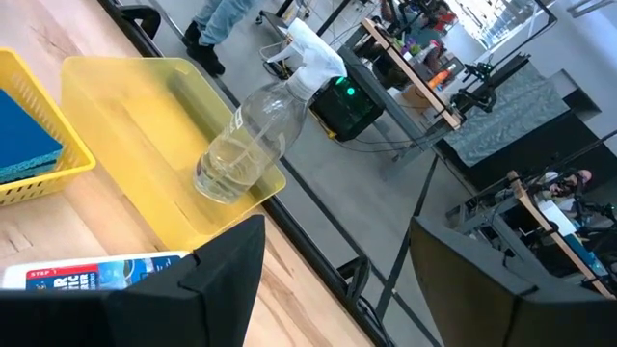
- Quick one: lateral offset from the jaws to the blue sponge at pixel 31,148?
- left by 256 millimeters
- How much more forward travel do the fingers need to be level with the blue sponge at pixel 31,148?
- 169 millimeters
